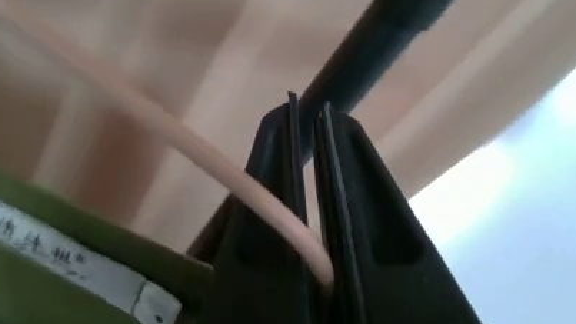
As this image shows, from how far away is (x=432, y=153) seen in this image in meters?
0.851

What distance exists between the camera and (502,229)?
811 mm

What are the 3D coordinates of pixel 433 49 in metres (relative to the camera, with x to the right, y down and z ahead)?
(0.195, -0.151, 0.617)

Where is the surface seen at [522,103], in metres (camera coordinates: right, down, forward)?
(0.385, -0.097, 0.766)

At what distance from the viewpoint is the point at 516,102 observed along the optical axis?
0.760m

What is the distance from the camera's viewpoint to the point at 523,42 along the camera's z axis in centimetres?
64.0

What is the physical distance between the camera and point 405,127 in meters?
0.763

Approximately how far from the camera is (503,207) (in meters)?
0.805

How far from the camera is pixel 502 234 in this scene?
0.811 meters

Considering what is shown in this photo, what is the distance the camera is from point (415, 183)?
929 mm

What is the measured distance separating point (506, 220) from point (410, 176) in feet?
0.596

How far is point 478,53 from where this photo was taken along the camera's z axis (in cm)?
64.1

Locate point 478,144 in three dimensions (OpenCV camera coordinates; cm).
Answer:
(34.1, -3.2, 84.0)
